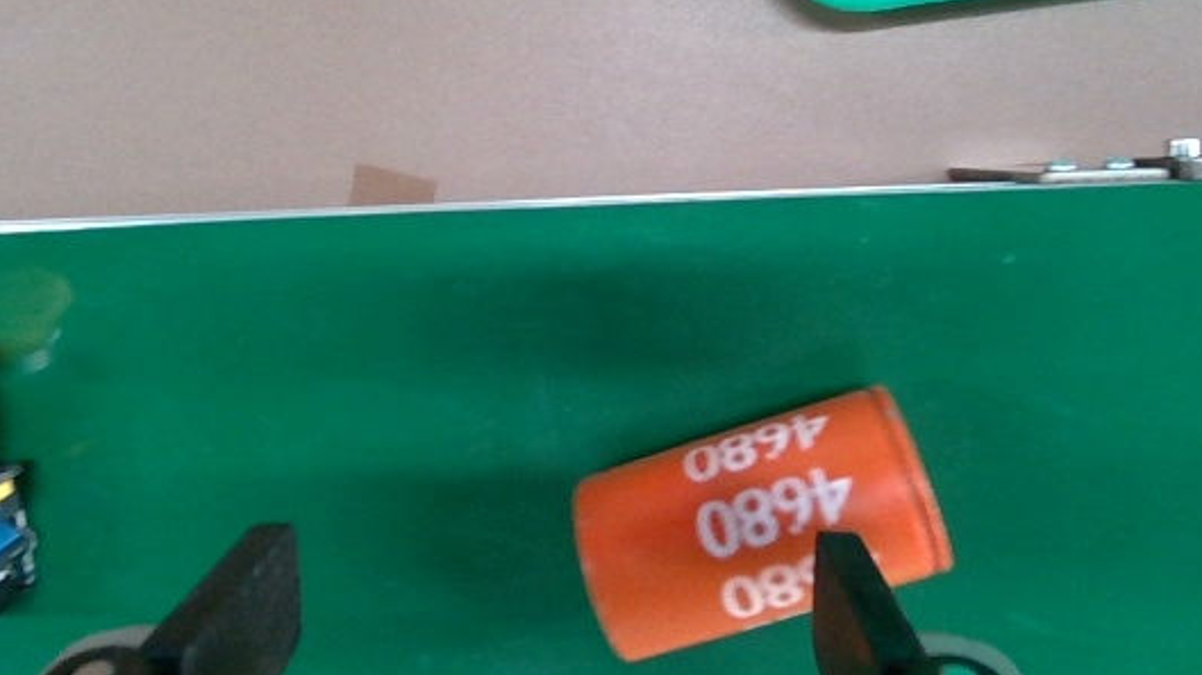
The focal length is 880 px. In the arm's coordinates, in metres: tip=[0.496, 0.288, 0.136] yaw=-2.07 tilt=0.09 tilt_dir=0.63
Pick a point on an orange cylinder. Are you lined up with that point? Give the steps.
Orange cylinder: at (694, 535)
Going straight down, the gripper lands at: (601, 436)
Offset right in the image: about 0.025 m
Offset up in the image: about -0.014 m
Image right, in the arm's axes = (cos(yaw), sin(yaw)) = (cos(-2.07), sin(-2.07)) = (-0.479, -0.878)
Image up, in the arm's axes = (-sin(yaw), cos(yaw)) = (0.878, -0.479)
Move = offset right * image right + offset up * image up = 0.025 * (-0.479, -0.878) + (-0.014) * (0.878, -0.479) = (-0.024, -0.015) m
New position = tip + move = (0.496, 0.288) + (-0.024, -0.015) = (0.472, 0.273) m
Distance to move = sqrt((-0.024)^2 + (-0.015)^2) = 0.028 m
Lined up (within 0.02 m)? 0.028 >= 0.02, so no
